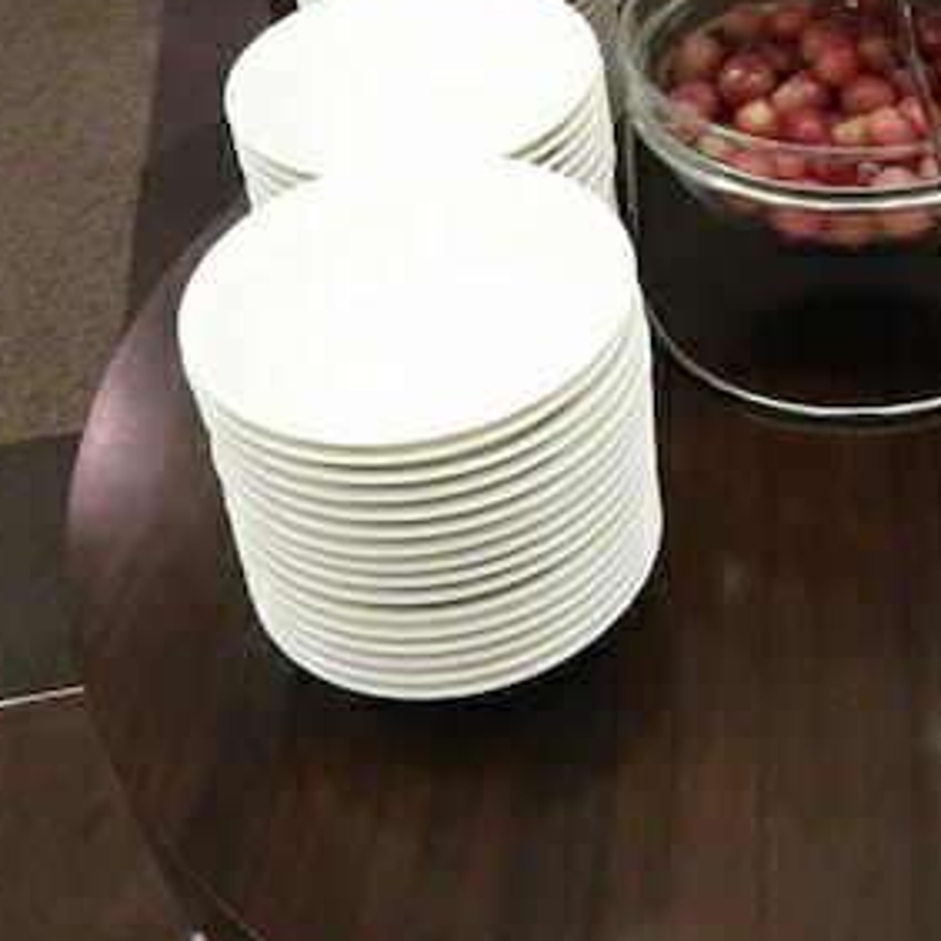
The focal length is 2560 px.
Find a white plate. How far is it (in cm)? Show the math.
Location: (408, 301)
Endpoints: (178, 345), (632, 261)
Span in pixels = √((632 − 178)² + (345 − 261)²) = 462 px
Actual span ≈ 18.3 cm
Distance from the camera = focal length × actual span / span in pixels = 2560 × 18.3 / 462 = 101.4 cm
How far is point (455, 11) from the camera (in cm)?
116.4
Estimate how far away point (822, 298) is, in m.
1.23
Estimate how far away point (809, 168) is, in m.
1.10
